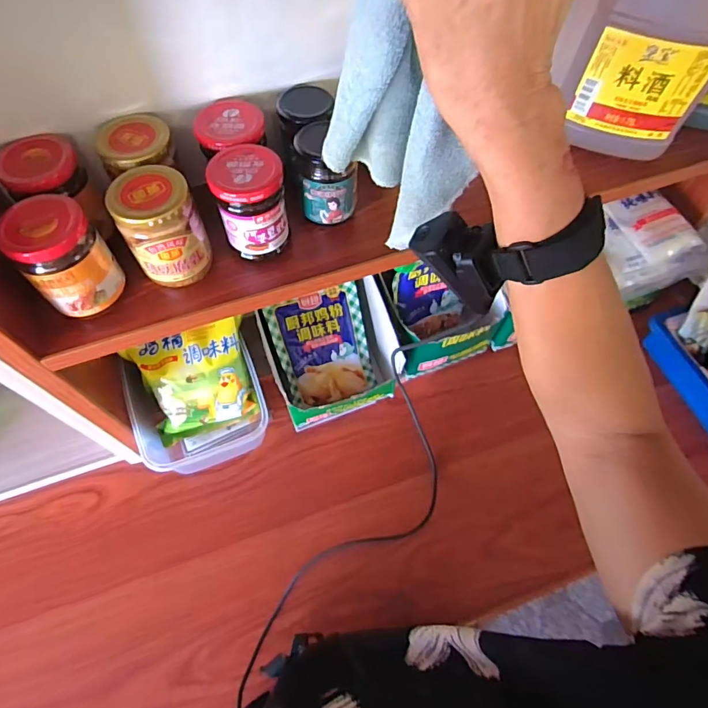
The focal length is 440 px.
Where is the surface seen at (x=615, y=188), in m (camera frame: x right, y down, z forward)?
(0.316, -0.201, 0.540)

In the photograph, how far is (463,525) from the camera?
0.60 meters

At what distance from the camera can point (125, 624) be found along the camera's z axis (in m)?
0.54

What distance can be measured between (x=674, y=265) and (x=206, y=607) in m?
0.78

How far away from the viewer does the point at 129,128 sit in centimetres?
38.4

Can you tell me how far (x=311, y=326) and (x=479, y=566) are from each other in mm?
389

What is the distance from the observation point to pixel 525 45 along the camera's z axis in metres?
0.20

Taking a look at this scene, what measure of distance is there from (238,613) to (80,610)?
203mm

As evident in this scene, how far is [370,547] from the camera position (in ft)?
1.91

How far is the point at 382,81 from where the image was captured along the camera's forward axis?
24.9 cm

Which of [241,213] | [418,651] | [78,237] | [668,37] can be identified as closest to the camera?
[418,651]

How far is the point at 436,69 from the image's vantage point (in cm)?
20.3

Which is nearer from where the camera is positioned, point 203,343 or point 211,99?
point 211,99

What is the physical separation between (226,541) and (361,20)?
577mm

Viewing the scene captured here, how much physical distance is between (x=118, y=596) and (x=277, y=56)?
64.7cm

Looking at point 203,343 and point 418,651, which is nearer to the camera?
point 418,651

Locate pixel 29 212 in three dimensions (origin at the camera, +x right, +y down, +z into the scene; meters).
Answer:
(-0.250, -0.109, 0.328)

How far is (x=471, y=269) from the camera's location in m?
0.26

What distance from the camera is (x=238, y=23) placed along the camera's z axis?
0.37 metres

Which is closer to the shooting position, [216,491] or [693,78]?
[693,78]

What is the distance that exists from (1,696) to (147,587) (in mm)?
179

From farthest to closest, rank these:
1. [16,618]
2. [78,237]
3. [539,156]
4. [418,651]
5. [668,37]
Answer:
[16,618], [668,37], [78,237], [418,651], [539,156]

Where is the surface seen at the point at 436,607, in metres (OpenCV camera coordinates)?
(0.106, 0.328, 0.571)
